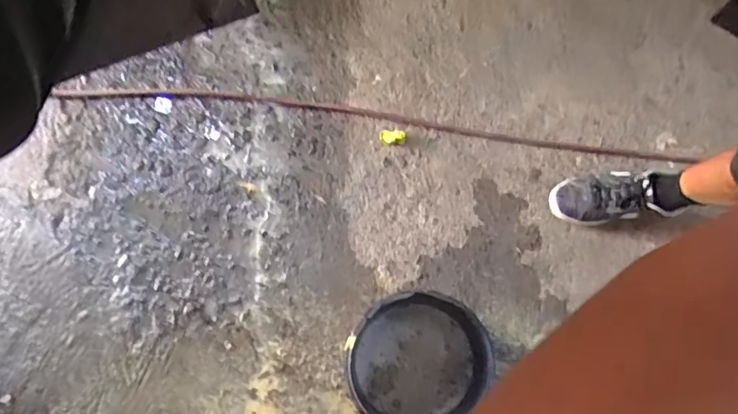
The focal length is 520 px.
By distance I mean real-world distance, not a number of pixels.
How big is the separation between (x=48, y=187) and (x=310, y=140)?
58.0cm

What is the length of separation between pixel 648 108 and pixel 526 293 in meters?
0.551

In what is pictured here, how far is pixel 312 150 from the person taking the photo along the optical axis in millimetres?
1214

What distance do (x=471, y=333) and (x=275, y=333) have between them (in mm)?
402

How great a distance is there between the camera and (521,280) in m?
1.123

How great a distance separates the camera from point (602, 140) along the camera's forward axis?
1.263m

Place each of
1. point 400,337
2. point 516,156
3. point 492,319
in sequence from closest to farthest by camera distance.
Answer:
point 400,337 < point 492,319 < point 516,156

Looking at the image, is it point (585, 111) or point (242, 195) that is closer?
point (242, 195)

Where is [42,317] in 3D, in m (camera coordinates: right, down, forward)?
(-0.661, 0.224, 1.055)

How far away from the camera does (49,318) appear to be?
1.056 m

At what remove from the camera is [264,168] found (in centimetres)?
119.5

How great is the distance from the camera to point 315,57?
1.281m

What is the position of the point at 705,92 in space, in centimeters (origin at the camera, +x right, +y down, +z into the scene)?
(81.3, -27.8, 126.0)

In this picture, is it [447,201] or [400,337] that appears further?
[447,201]

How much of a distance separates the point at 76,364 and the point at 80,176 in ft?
1.313

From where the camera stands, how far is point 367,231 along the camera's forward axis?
114.7 cm

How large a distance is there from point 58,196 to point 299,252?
1.772ft

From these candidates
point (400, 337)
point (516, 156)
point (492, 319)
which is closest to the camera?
point (400, 337)

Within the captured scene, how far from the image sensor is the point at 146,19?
657 mm

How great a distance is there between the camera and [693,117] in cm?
123.7

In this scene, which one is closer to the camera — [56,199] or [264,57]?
[56,199]

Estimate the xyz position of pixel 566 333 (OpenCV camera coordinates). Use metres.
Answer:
(0.084, 0.054, 0.223)

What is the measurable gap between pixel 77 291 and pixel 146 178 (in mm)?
272
